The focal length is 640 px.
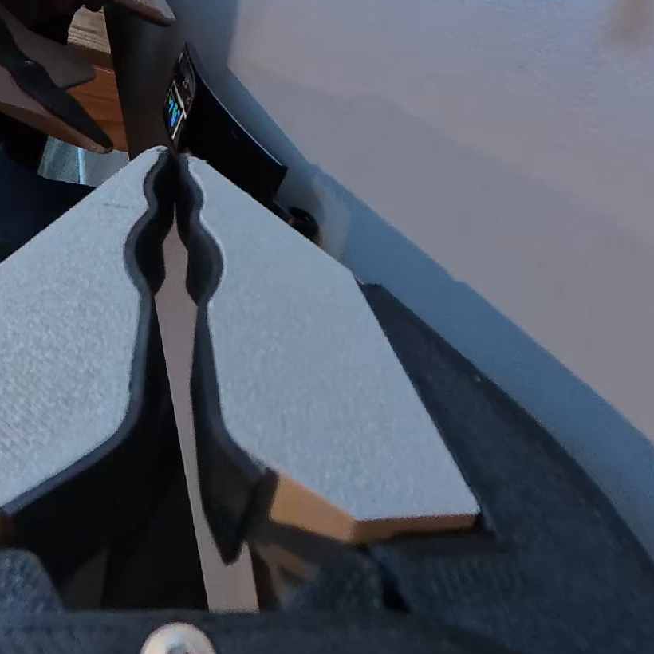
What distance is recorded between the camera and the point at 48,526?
6.5cm

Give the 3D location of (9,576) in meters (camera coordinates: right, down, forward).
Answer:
(-0.029, 0.022, 0.058)

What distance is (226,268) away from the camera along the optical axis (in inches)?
3.85

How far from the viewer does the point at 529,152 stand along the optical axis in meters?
0.108

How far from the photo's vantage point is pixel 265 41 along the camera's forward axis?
0.174m

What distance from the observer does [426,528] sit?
0.072 metres

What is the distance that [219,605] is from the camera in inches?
6.66

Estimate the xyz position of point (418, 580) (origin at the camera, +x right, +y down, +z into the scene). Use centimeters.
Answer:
(0.7, 2.2, 6.8)

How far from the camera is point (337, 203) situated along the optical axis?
14.5 cm

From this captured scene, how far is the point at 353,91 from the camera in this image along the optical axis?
0.143m

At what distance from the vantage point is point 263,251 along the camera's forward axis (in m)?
0.103
